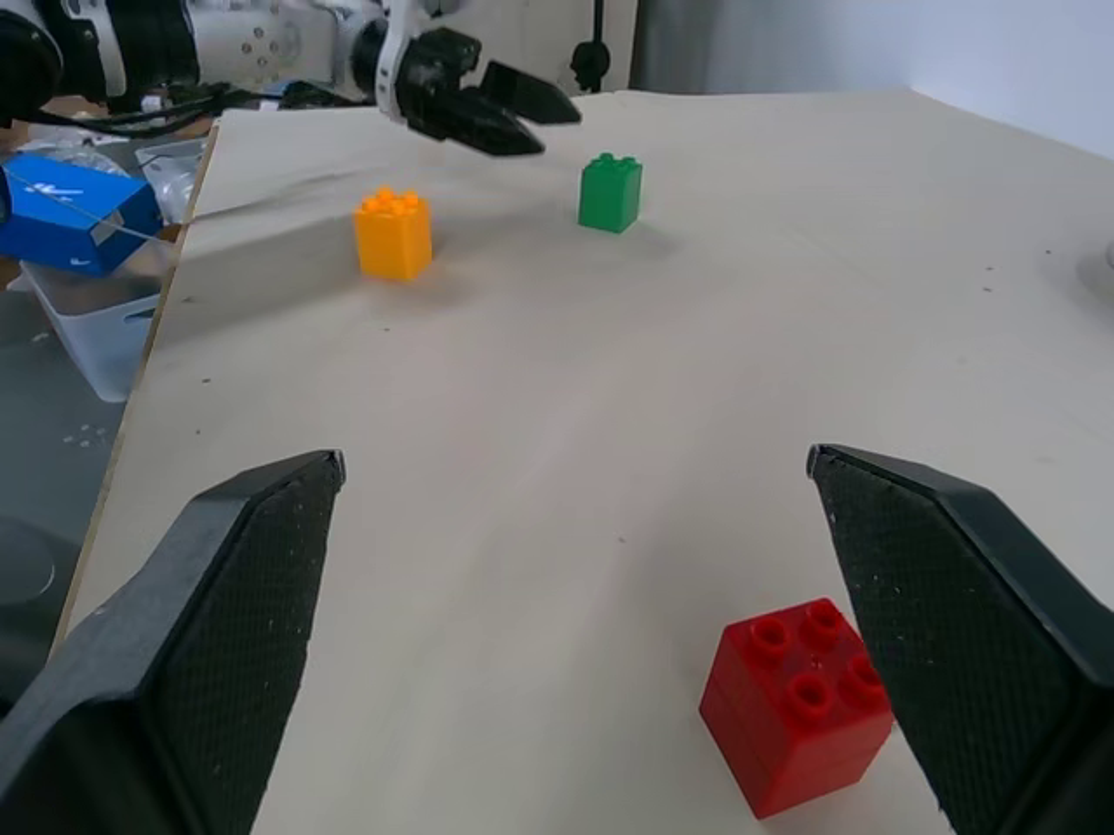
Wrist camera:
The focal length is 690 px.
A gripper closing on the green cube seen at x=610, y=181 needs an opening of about 0.04 m.
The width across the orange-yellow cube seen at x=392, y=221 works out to 0.04 m.
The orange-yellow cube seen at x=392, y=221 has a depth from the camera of 0.36 m.
